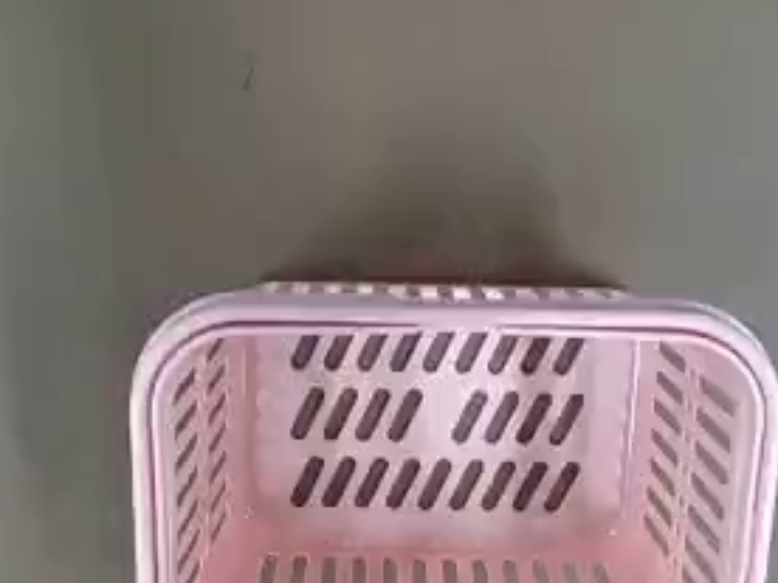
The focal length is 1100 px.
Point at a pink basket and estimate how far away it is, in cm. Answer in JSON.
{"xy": [435, 505], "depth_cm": 63.0}
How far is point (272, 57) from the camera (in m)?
0.57
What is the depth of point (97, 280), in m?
0.60
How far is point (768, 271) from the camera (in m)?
0.59
